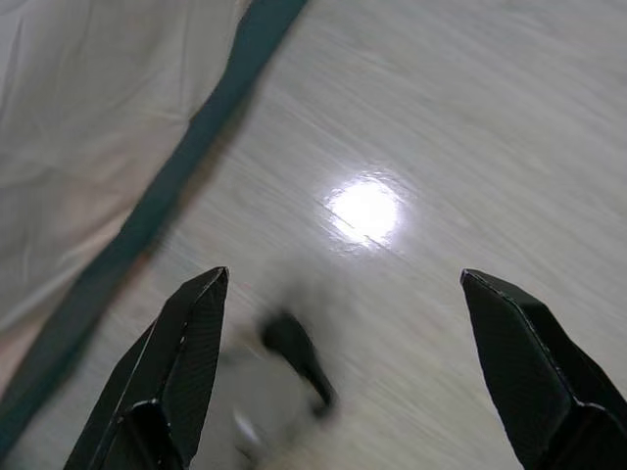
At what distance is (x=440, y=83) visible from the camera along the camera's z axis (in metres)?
0.642

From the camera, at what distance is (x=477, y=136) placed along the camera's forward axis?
631mm

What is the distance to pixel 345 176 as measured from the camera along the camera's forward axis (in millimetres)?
641

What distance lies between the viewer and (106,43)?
329 mm

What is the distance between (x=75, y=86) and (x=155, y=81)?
0.312ft

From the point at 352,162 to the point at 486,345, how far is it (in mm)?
561

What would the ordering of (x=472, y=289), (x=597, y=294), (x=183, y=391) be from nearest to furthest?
(x=183, y=391) → (x=472, y=289) → (x=597, y=294)

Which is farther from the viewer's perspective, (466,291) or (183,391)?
(466,291)

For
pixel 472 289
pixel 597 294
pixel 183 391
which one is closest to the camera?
pixel 183 391

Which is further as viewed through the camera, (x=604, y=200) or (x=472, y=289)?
(x=604, y=200)

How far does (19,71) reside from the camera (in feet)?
0.937

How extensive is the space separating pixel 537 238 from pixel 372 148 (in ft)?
0.951

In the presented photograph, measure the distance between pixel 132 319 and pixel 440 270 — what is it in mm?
474

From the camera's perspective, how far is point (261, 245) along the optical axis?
0.634 meters

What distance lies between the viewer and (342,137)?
2.111 ft

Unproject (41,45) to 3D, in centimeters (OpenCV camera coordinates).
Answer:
(-19.9, -13.5, 28.9)

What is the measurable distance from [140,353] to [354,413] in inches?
23.34

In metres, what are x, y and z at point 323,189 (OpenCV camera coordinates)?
(0.016, -0.066, 0.641)

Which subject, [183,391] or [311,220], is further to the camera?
[311,220]

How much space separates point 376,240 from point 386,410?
260 mm

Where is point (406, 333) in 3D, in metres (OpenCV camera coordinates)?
(0.142, 0.159, 0.610)

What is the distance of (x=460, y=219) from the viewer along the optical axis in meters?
0.620

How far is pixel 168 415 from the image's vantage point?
0.069 m
